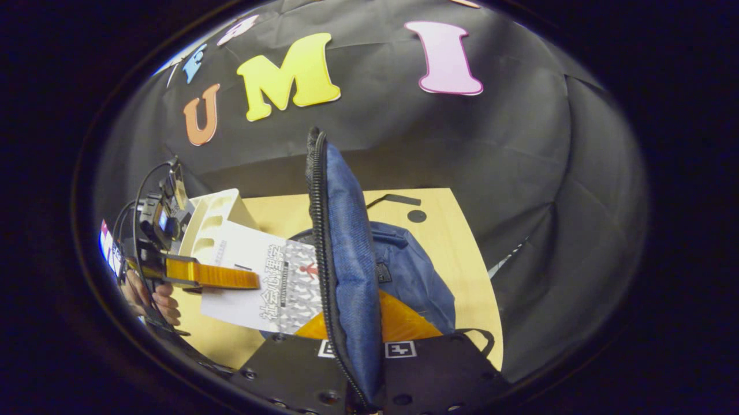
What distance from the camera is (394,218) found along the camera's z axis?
517mm

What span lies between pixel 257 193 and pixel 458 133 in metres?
0.784

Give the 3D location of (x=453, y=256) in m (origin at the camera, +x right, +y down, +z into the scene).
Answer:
(0.194, 0.079, 0.389)

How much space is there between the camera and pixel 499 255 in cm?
73.5

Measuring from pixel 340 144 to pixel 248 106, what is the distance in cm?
39.6

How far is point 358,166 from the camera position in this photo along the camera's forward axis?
0.568 meters

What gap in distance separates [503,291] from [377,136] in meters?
0.882

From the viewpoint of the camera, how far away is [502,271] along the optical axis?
0.729 meters

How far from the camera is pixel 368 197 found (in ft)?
1.992

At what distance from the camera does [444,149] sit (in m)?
0.479

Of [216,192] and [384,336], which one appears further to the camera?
[216,192]

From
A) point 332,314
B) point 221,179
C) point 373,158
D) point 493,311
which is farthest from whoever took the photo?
point 221,179

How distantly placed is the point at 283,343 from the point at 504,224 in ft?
2.610

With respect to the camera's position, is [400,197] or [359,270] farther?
[400,197]

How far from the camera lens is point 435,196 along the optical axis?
56.5cm

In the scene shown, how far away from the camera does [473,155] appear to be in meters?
0.470

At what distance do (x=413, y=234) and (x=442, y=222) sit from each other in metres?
0.092

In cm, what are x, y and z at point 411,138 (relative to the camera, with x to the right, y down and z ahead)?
(12.7, -27.7, 47.1)

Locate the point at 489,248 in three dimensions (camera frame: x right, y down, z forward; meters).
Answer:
(0.548, 0.114, 0.716)

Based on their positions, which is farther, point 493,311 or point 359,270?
point 493,311

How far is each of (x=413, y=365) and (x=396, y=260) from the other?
32.9 cm

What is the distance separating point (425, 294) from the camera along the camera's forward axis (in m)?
0.300

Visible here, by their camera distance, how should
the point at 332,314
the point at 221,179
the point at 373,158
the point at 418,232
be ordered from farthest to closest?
the point at 221,179
the point at 373,158
the point at 418,232
the point at 332,314
